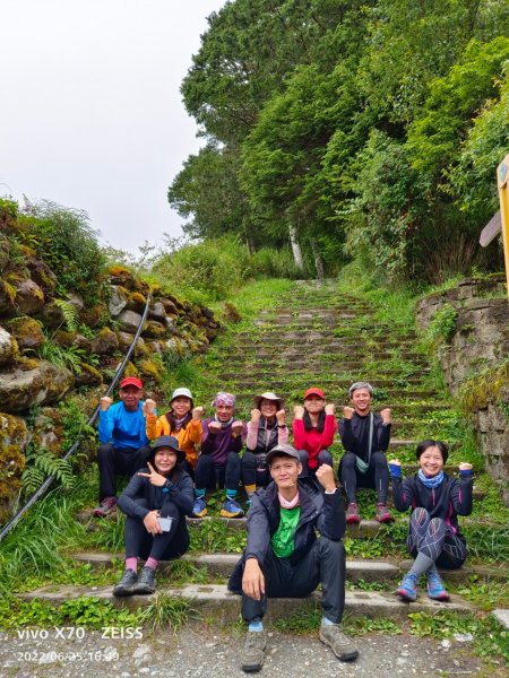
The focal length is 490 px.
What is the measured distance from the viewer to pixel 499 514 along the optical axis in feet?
12.4

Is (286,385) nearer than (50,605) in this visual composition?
No

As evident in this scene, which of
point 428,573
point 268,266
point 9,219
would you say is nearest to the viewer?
point 428,573

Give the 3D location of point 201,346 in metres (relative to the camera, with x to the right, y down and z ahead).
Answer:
(-0.85, 0.12, 7.89)

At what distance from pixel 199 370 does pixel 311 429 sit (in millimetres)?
3335

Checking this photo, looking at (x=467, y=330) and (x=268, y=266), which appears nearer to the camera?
(x=467, y=330)

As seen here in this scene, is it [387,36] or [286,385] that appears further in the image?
[387,36]

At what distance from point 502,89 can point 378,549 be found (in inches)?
220

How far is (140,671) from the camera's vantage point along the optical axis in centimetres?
245

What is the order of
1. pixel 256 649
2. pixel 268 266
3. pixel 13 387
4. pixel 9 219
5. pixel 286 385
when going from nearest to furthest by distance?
pixel 256 649, pixel 13 387, pixel 9 219, pixel 286 385, pixel 268 266

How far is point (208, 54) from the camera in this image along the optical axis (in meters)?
20.7

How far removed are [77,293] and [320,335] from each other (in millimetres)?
4278

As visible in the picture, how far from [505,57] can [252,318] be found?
596cm

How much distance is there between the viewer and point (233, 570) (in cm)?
309

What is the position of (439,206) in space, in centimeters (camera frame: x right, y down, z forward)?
(316, -227, 838)

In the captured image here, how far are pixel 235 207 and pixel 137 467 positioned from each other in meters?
17.9

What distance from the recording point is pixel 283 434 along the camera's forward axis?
4188 mm

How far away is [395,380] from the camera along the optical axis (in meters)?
6.43

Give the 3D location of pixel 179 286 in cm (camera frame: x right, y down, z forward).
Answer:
(-141, -99, 919)

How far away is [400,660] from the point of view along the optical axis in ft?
8.09

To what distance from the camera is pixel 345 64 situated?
49.6 ft

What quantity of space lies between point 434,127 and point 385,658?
7858mm

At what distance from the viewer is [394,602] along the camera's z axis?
285 cm
